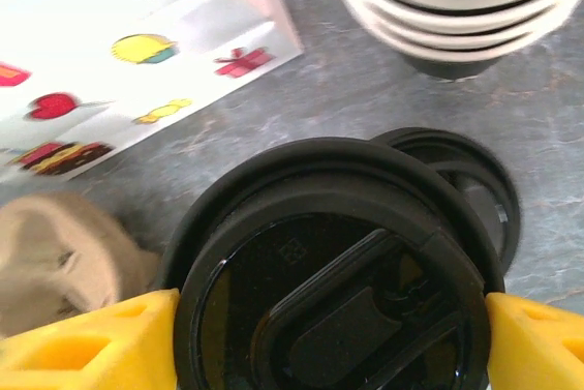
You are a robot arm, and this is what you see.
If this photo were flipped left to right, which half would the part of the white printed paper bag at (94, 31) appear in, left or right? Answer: right
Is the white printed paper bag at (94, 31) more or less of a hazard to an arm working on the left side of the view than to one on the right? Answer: more
